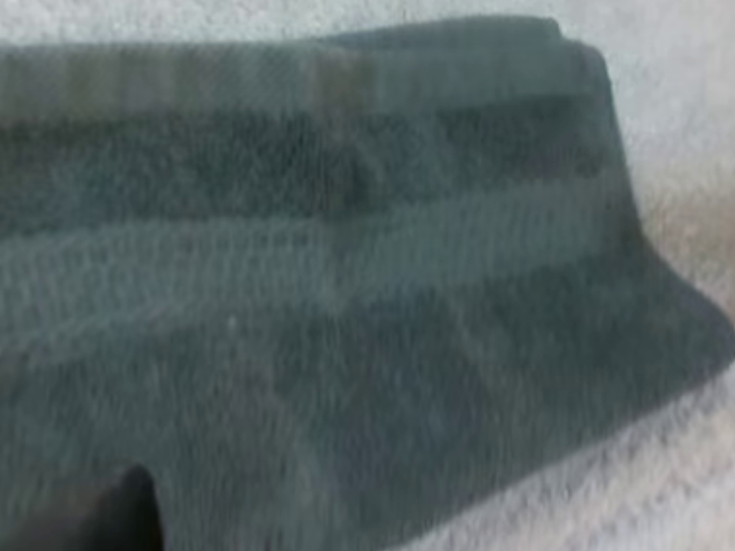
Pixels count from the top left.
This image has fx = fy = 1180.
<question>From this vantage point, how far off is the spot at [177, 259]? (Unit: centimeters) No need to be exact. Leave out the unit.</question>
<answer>31</answer>
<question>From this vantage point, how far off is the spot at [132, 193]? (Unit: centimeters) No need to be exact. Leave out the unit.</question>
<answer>31</answer>
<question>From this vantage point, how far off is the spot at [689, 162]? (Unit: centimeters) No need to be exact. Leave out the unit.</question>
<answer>44</answer>
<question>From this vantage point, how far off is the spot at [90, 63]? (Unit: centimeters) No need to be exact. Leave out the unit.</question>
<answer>31</answer>
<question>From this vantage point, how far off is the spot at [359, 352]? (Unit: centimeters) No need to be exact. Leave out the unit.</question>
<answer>34</answer>
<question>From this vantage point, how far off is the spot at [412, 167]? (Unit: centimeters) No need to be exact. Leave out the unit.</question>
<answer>36</answer>
